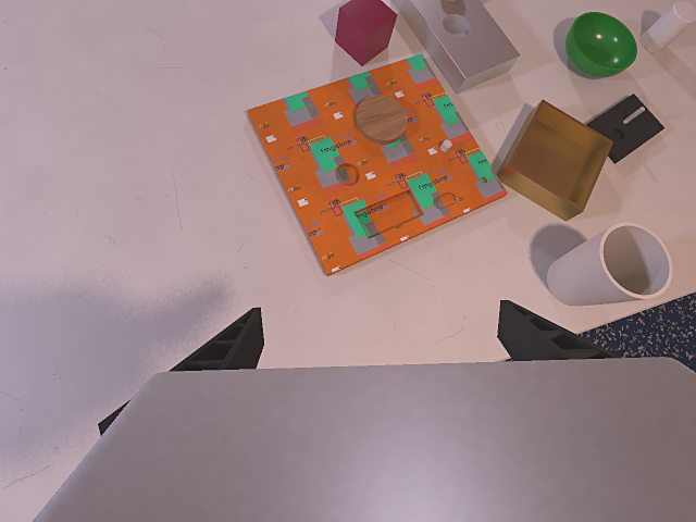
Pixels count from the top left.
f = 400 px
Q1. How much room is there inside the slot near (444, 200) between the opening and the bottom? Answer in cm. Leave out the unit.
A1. 0.3

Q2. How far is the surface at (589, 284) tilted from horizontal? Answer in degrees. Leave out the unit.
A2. 85

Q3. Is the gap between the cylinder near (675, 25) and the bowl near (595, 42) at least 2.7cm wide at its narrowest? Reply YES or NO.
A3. YES

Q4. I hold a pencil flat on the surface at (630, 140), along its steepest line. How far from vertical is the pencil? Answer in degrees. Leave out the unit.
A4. 89

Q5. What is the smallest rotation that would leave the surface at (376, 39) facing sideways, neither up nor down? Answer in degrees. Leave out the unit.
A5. 0

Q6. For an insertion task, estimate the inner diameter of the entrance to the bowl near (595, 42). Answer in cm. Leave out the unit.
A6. 7.5

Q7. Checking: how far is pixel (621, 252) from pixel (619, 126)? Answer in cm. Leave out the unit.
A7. 17.7

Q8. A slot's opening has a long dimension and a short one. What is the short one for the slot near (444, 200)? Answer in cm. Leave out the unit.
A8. 1.4

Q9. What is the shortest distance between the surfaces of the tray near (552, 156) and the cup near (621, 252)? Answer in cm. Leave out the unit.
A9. 3.7

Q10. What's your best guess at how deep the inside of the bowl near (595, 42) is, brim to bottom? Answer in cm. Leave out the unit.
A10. 2.6

